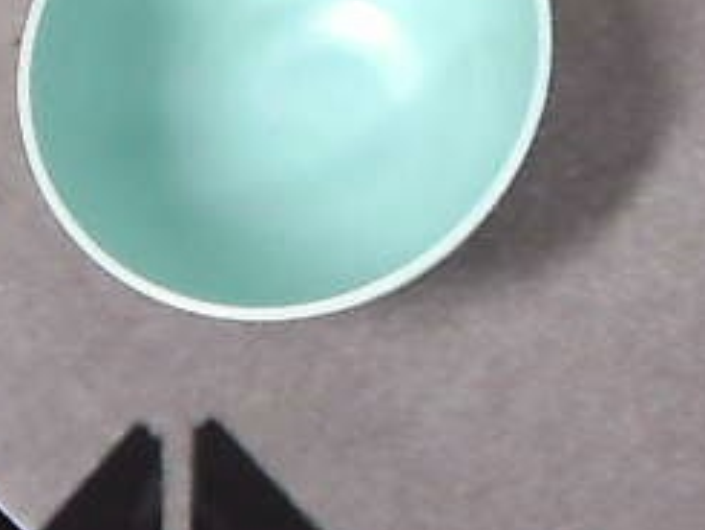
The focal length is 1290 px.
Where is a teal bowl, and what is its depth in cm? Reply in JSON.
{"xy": [289, 64], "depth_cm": 34.0}
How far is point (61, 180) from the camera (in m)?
0.300
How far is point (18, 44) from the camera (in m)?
0.371
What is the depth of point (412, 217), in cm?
30.5
